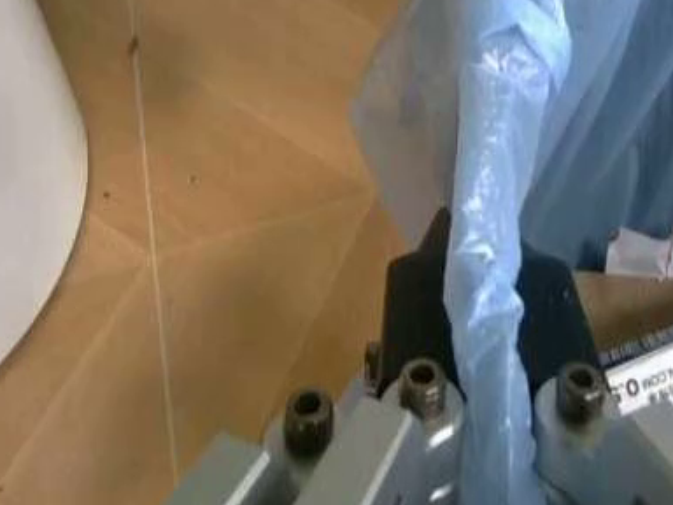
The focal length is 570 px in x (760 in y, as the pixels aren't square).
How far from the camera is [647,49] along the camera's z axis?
162 mm

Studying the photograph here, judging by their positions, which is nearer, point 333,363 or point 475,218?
point 475,218

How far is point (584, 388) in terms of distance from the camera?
8.8 centimetres

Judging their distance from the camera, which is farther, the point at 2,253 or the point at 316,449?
the point at 2,253

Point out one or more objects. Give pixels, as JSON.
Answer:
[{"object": "blue bag", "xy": [498, 346]}]

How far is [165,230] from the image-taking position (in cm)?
52.1

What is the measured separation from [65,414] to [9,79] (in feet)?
0.60

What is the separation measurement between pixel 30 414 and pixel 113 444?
0.06m

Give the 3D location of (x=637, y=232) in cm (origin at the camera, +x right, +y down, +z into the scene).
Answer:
(10.9, -0.5, 19.3)

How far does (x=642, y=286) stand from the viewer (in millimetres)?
184

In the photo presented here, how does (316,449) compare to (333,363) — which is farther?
(333,363)

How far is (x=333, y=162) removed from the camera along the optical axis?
545 mm

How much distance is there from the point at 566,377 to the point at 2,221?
16.90 inches

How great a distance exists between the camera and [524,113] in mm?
103

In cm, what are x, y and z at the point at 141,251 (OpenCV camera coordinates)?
(-16.3, -0.1, 51.3)

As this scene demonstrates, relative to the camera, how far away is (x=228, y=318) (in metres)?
0.49

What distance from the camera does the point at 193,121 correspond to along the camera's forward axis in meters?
0.57

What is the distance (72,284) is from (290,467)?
45.9 centimetres
